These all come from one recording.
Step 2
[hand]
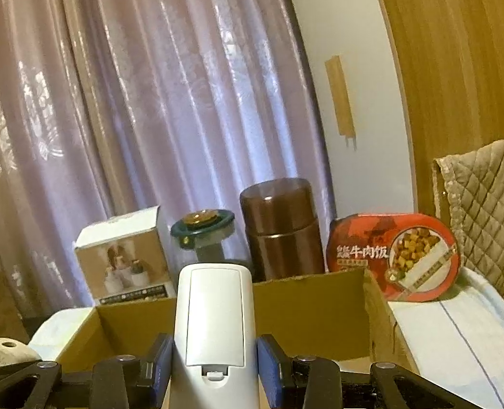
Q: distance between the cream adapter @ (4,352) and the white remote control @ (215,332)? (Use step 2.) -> about 5.3 inches
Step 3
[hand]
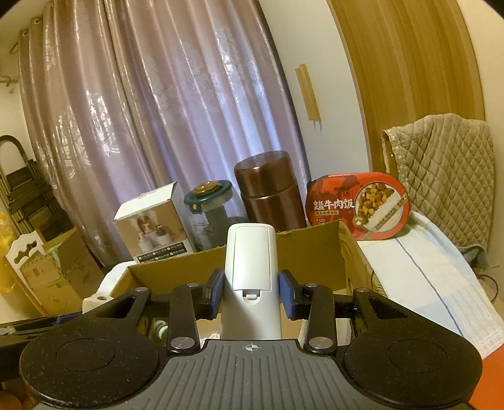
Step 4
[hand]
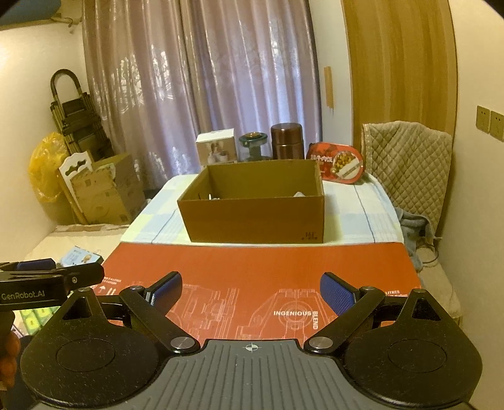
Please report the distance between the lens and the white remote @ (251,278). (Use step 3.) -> about 5.3 inches
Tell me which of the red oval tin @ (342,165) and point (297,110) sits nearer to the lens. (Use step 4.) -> the red oval tin @ (342,165)
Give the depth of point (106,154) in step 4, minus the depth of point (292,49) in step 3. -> 42.2 inches
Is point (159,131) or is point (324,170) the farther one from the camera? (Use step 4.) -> point (159,131)
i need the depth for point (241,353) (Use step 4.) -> about 2.1 inches
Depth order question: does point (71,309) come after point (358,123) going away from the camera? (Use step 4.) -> nope
